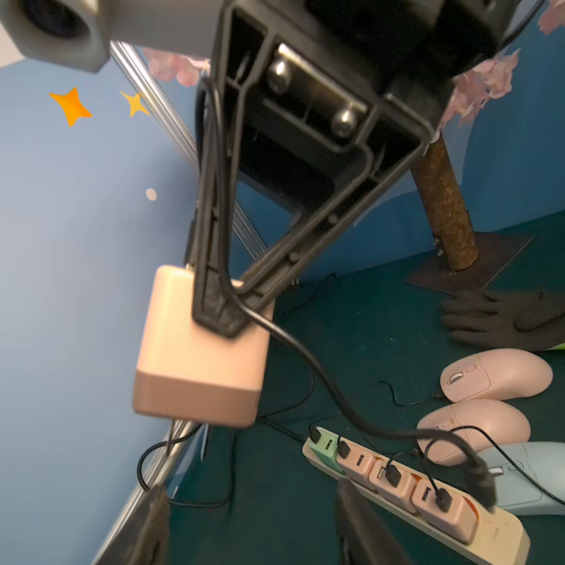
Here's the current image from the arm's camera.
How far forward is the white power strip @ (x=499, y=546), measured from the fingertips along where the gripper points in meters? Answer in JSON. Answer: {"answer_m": 0.092}
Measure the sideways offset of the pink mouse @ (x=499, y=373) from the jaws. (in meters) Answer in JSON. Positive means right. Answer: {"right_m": 0.287}
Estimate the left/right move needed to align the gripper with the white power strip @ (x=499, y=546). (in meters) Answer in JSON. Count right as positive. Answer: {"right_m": 0.214}
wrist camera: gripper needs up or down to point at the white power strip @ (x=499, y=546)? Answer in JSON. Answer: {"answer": "down"}
